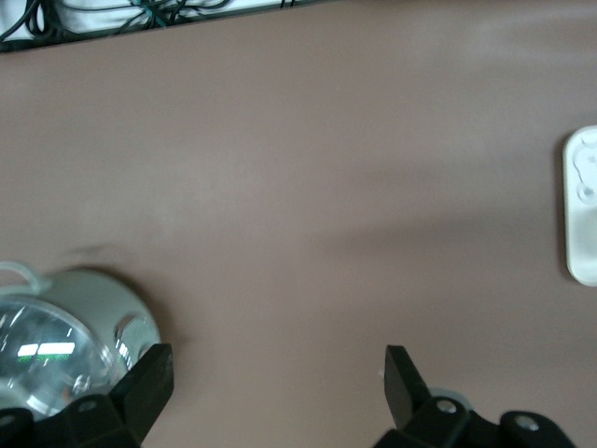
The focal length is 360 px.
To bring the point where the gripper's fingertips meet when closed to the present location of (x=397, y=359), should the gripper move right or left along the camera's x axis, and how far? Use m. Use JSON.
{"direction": "right", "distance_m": 0.047}

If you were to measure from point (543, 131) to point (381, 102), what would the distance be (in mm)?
231

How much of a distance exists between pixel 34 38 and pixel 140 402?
0.610 meters

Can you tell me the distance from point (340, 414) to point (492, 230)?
363 mm

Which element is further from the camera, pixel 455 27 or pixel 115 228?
pixel 115 228

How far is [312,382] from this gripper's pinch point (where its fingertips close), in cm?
43.0

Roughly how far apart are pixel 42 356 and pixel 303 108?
0.502 meters

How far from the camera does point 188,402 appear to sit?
1.854ft

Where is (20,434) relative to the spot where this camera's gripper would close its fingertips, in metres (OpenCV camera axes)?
(-0.065, -0.007, -0.067)

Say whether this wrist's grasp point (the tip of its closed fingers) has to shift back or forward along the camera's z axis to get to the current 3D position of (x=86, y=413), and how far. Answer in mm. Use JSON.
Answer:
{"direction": "back", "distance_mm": 61}

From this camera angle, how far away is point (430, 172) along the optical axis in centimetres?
51.5

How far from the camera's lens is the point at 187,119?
514 millimetres

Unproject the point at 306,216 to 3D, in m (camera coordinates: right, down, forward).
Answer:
(0.007, -0.017, 0.526)

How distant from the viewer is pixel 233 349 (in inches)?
21.75

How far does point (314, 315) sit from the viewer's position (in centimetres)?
54.3

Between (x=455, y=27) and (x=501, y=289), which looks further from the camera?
(x=501, y=289)

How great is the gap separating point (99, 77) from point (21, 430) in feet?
1.757

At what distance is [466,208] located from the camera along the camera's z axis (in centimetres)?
51.9

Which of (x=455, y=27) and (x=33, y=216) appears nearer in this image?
(x=455, y=27)

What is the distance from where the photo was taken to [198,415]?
567 mm

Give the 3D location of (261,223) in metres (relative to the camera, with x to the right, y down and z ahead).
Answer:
(-0.058, -0.007, 0.529)

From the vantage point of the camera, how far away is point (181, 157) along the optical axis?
1.708 ft

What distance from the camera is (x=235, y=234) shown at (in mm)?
532

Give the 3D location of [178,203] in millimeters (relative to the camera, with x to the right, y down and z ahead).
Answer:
(-180, -35, 528)

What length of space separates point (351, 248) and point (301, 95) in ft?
0.751
